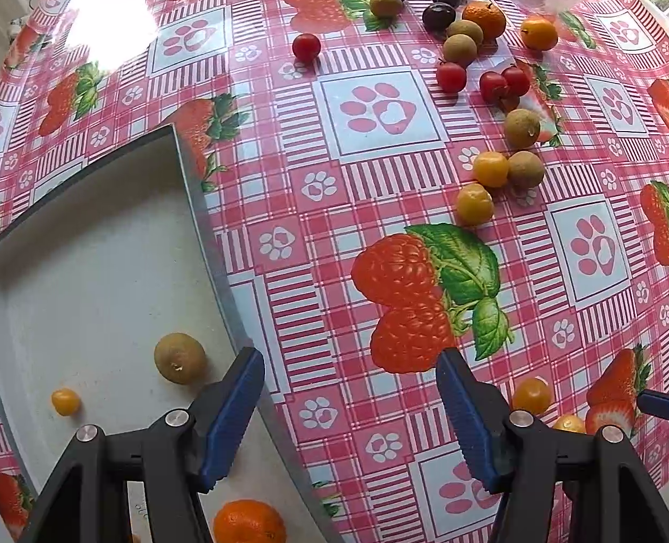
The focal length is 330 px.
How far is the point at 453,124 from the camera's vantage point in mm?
193

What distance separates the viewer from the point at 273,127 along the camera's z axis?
191mm

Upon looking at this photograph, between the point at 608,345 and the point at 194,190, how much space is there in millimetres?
285

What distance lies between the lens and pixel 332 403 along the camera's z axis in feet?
0.546

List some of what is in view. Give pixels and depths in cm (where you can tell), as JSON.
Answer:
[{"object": "orange mandarin", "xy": [249, 532], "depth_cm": 12.2}, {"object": "grey tray", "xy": [218, 271], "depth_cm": 16.6}, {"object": "pink strawberry tablecloth", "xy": [379, 201], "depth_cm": 18.3}, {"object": "brown kiwi-like fruit", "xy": [179, 358], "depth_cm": 14.2}, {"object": "small yellow tomato", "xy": [66, 402]}]

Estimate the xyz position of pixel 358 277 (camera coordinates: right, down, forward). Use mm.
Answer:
(13, 3, 176)

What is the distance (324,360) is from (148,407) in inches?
4.32

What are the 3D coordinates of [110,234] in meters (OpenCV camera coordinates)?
(-0.144, -0.023, 0.176)

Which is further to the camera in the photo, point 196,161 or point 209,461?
point 196,161

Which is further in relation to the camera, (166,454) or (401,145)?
(401,145)

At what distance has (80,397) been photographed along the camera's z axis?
158mm

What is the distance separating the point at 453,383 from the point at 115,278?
0.626 ft

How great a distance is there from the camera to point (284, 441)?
158 mm

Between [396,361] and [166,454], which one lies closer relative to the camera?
[166,454]

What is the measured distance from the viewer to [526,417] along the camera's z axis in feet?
0.234

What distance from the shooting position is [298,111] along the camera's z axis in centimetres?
19.3

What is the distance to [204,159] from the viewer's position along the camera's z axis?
0.621 ft

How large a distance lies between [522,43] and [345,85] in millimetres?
183
